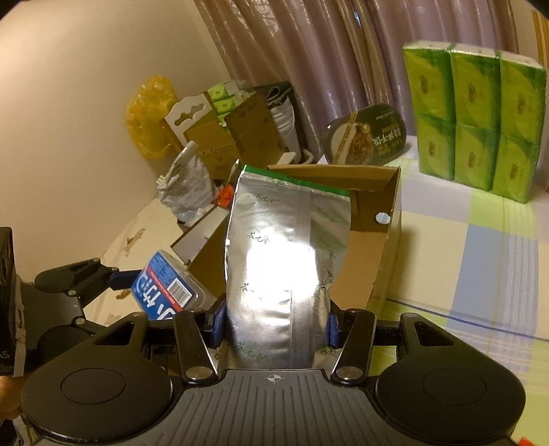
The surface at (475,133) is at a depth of 27.5 cm.
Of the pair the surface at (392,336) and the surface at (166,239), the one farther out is the surface at (166,239).
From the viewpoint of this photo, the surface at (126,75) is 100.3 cm away.
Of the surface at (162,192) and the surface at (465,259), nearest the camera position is the surface at (465,259).
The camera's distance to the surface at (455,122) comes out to 29.0 cm.
